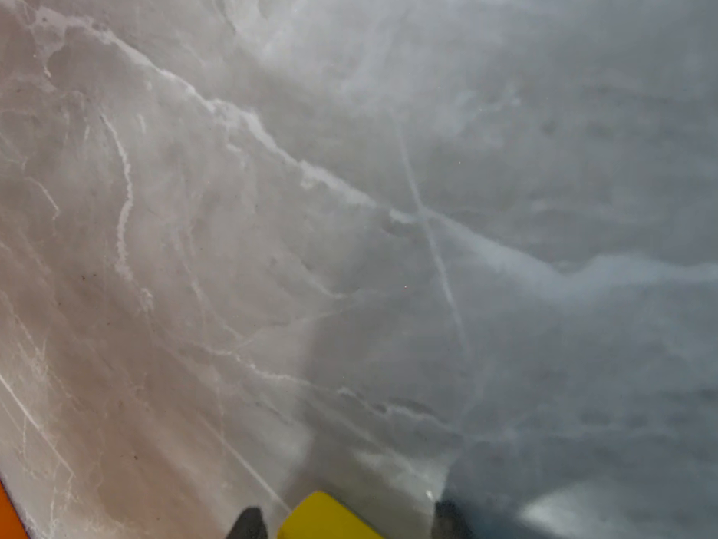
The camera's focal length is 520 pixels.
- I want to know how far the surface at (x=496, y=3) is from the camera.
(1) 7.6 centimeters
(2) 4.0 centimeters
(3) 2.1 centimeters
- 1
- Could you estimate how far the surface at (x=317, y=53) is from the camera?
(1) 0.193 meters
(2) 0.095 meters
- 2
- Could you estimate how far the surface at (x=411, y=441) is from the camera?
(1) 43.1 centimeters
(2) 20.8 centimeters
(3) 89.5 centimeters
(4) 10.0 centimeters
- 4
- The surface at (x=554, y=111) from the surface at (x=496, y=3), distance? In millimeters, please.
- 18 millimeters
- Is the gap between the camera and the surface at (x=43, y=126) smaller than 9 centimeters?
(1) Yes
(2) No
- 2
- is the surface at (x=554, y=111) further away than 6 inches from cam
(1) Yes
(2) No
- 2
